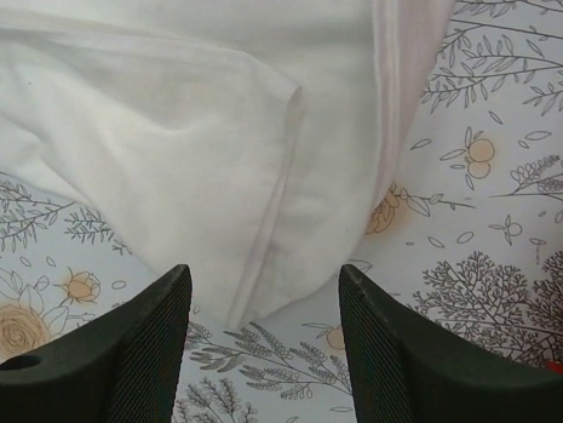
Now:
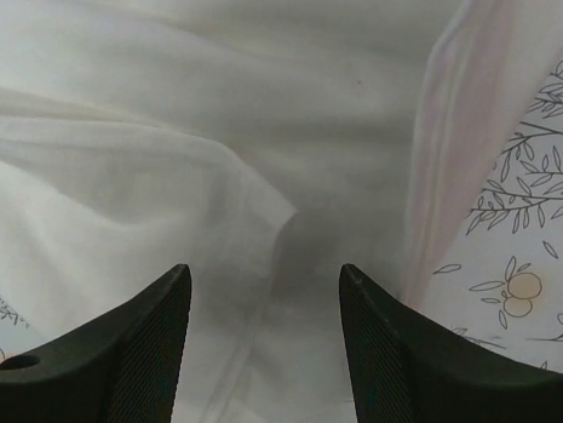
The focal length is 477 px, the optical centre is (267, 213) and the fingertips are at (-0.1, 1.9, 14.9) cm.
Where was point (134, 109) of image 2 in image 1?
[182, 32]
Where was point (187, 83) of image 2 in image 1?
[217, 5]
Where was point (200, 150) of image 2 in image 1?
[228, 59]
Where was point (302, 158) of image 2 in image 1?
[302, 58]
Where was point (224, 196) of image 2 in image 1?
[246, 96]
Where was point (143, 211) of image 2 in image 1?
[187, 116]
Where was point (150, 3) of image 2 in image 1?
out of view
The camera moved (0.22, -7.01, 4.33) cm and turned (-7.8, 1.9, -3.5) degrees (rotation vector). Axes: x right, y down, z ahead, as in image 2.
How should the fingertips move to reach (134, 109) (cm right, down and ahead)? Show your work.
Match in image 1: (182, 32)
Lens distortion: small
With the camera's turn undone = (182, 32) rotated by (7.8, -1.9, 3.5) degrees = (174, -54)
Disparity in y = -54 - 109 = -163 px
Pixels from centre = -54 - 213 = -267 px
Depth = (focal length * move down - pixels from centre * move ahead) / disparity = (477 * (-7.01) - (-267) * 4.33) / (-163) = (-3343.77 - (-1156.11)) / (-163) = -2187.66 / (-163) = 13.4 cm
Right of the camera = (x - centre x) * depth / focal length = (134 - 267) * 13.4 / 477 = -3.7 cm
Down from the camera = (y - centre y) * depth / focal length = (109 - 213) * 13.4 / 477 = -2.9 cm
Offset = (right, down, depth) - fingertips = (-3.7, -2.9, 13.4) - (-0.1, 1.9, 14.9) = (-3.6, -4.8, -1.5) cm
Between the fingers? no
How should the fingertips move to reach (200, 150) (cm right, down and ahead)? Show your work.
Match in image 1: (228, 59)
Lens distortion: small
With the camera's turn undone = (228, 59) rotated by (7.8, -1.9, 3.5) degrees = (221, -20)
Disparity in y = -20 - 150 = -170 px
Pixels from centre = -20 - 213 = -233 px
Depth = (focal length * move down - pixels from centre * move ahead) / disparity = (477 * (-7.01) - (-233) * 4.33) / (-170) = (-3343.77 - (-1008.89)) / (-170) = -2334.88 / (-170) = 13.7 cm
Right of the camera = (x - centre x) * depth / focal length = (200 - 267) * 13.7 / 477 = -1.9 cm
Down from the camera = (y - centre y) * depth / focal length = (150 - 213) * 13.7 / 477 = -1.8 cm
Offset = (right, down, depth) - fingertips = (-1.9, -1.8, 13.7) - (-0.1, 1.9, 14.9) = (-1.8, -3.7, -1.2) cm
Between the fingers? no
